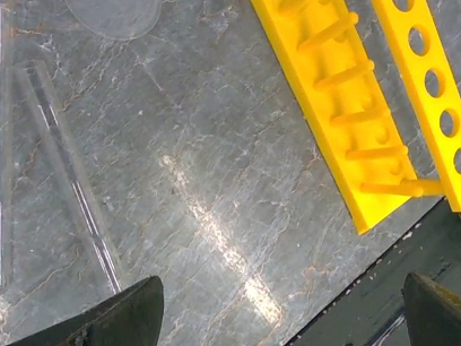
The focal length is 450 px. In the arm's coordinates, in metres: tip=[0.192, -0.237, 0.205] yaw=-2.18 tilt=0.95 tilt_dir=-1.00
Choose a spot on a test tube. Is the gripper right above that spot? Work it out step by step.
Test tube: at (34, 78)
Where the gripper would land: (159, 248)
Gap right in the image ≈ -0.078 m
Gap up in the image ≈ 0.112 m
Image right, in the arm's axes = (cos(yaw), sin(yaw)) = (cos(-2.18), sin(-2.18)) = (-0.572, -0.820)
Image up, in the arm's axes = (-sin(yaw), cos(yaw)) = (0.820, -0.572)
Move = gap right * image right + gap up * image up = -0.078 * (-0.572, -0.820) + 0.112 * (0.820, -0.572) = (0.136, 0.000) m
New position = tip + move = (0.192, -0.237) + (0.136, 0.000) = (0.328, -0.237) m
Length of the move = sqrt(0.136^2 + 0.000^2) = 0.136 m
Lined up (within 0.02 m)? 0.136 >= 0.02, so no
